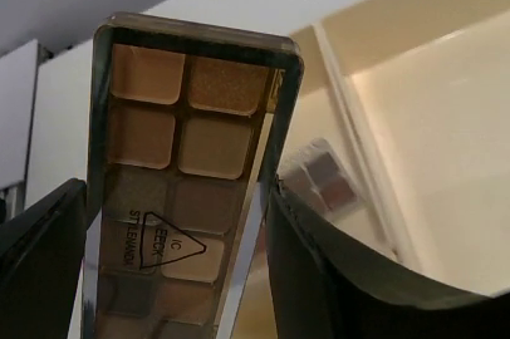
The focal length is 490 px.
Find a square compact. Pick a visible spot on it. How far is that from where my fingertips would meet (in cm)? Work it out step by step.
Where the fingertips would meet: pixel (178, 191), depth ≈ 14.9 cm
Square compact: pixel (191, 104), depth ≈ 12.8 cm
Forward = object depth - fingertip depth = 12.8 - 14.9 = -2.1 cm
Right of the fingertips ≈ 0.4 cm
Down from the fingertips ≈ -2.5 cm
Distance = √(forward² + right² + down²) = √((-2.1)² + 0.4² + (-2.5)²) = 3.3 cm
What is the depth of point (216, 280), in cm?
15.5
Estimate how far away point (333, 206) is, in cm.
31.6
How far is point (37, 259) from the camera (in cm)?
9.8
